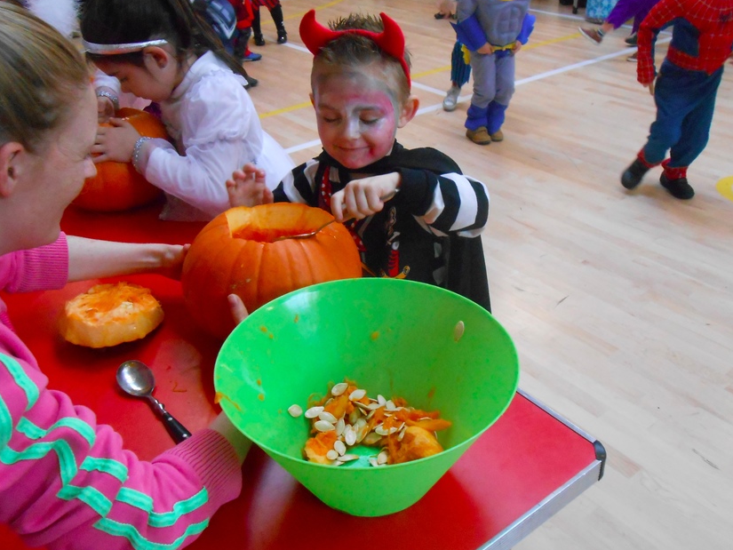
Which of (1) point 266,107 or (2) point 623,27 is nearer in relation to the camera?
(1) point 266,107

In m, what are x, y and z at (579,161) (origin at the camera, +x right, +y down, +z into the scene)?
(1.05, -0.56, 2.96)

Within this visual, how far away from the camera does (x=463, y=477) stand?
667mm

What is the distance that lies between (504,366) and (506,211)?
6.47ft

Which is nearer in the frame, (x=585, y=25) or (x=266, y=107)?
(x=266, y=107)

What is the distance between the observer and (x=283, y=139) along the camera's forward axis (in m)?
3.25

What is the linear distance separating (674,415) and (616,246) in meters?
0.87

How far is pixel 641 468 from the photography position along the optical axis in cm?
144

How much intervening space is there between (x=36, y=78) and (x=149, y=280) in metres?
0.54

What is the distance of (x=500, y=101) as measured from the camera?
311 centimetres

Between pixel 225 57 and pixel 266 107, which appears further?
pixel 266 107

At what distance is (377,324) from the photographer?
0.78m

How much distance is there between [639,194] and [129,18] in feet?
7.32

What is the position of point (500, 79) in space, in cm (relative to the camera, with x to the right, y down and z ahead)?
(68, -99, 305)

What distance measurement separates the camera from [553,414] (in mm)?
740

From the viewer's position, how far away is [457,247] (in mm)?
1167

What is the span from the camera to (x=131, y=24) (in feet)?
3.92

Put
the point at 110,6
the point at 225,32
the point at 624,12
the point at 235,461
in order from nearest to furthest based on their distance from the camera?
1. the point at 235,461
2. the point at 110,6
3. the point at 225,32
4. the point at 624,12

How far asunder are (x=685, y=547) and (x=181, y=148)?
140 cm

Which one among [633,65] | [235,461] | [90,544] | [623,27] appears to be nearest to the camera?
[90,544]

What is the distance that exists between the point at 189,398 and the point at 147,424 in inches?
2.5

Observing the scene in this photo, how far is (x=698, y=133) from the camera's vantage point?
8.00ft

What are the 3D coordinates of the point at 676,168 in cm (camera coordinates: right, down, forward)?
(132, -45, 256)
